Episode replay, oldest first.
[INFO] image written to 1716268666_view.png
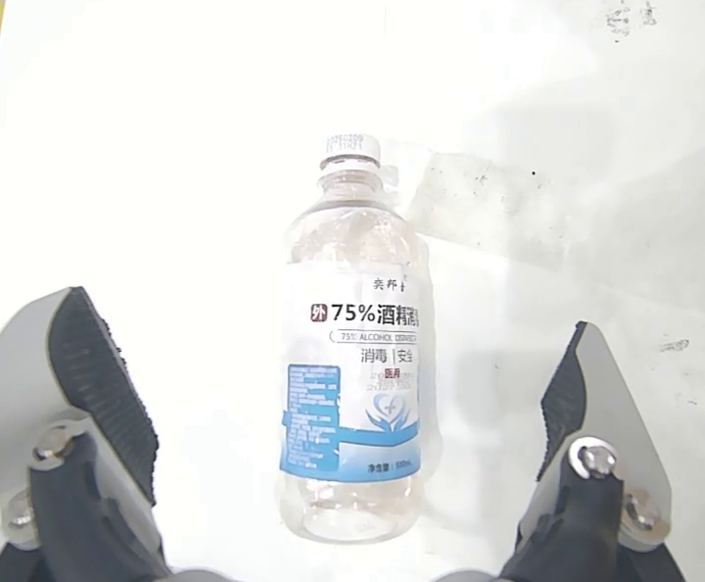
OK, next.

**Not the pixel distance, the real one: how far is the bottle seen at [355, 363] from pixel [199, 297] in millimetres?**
127mm

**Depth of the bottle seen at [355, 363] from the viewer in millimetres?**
188mm

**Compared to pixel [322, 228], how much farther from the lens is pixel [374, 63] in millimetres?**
63mm

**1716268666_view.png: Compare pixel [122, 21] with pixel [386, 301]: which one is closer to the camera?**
pixel [386, 301]

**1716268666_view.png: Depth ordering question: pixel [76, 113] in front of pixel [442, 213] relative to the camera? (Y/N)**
N

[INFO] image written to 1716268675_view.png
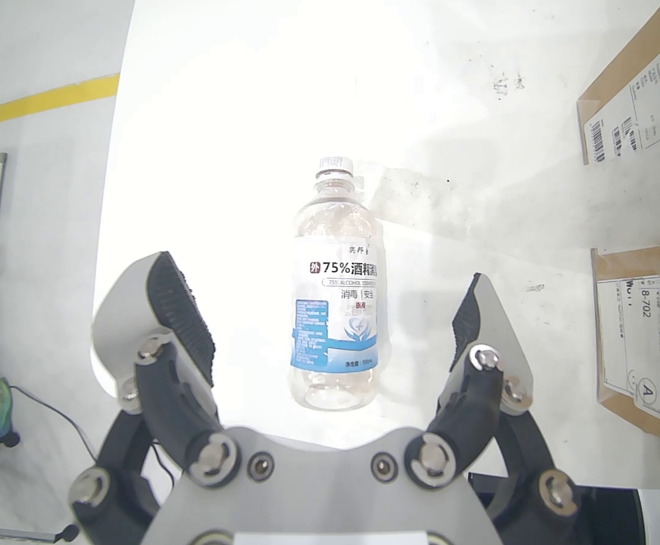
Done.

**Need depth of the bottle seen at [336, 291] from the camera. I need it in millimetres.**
190mm

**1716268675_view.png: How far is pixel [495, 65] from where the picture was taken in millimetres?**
228mm

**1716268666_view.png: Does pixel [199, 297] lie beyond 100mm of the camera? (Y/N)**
Y

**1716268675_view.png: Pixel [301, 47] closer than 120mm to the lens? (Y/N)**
N

